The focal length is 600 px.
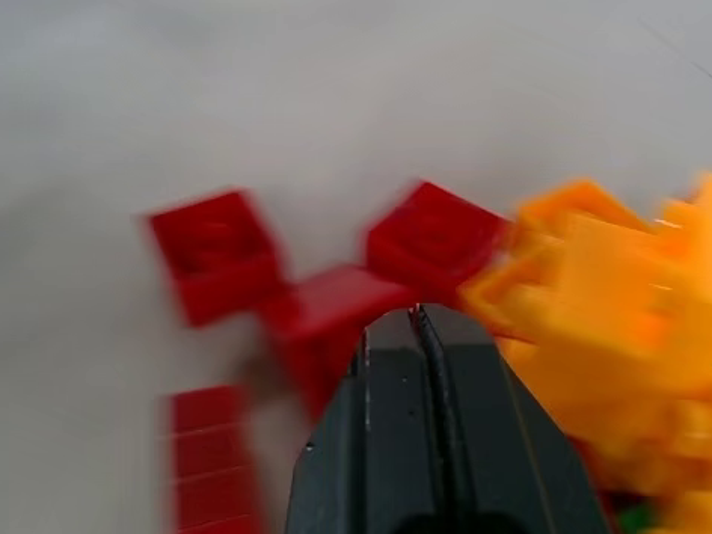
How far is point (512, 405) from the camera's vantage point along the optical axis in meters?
0.066

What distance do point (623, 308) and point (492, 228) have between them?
6.5 cm

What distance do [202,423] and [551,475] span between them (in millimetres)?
92

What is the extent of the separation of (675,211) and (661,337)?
31 mm

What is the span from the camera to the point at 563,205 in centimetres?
16.3

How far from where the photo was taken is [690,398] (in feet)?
0.359

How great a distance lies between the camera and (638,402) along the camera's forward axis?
0.112 meters

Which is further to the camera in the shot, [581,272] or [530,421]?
[581,272]

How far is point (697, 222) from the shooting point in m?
0.113

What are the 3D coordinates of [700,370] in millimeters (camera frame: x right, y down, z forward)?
(64, 19, 106)

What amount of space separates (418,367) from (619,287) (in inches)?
2.44

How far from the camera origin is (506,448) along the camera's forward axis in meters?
0.061

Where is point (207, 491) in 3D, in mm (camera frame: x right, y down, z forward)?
(-30, 45, 121)

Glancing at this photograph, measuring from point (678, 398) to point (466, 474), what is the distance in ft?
0.234

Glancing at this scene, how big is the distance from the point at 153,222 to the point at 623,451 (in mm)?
131

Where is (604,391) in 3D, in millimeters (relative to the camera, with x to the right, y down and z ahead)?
(49, 24, 113)

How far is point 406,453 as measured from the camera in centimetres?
6.0

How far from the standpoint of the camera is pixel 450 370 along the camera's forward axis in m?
0.069

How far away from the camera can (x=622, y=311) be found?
110 mm
